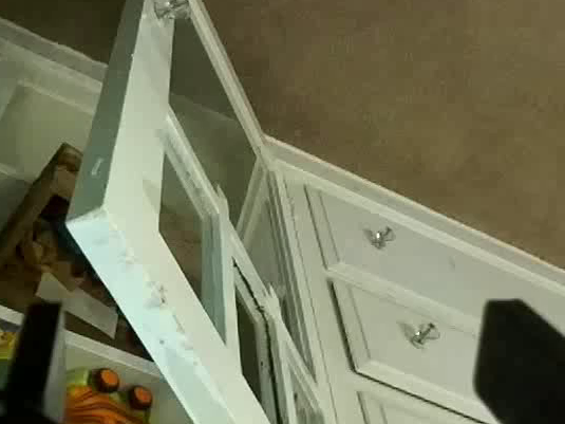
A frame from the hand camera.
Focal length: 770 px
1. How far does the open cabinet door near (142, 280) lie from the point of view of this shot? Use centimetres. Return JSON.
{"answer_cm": 42}
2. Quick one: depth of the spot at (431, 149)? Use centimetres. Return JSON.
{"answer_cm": 141}
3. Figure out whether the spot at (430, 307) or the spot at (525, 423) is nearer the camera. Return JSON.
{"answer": "spot at (525, 423)"}
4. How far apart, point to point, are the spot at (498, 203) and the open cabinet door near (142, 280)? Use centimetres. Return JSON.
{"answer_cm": 115}
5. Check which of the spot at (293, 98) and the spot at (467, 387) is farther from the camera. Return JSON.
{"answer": "spot at (293, 98)"}
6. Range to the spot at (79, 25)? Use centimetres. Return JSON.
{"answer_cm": 125}
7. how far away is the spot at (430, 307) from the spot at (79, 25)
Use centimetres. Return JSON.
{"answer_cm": 71}
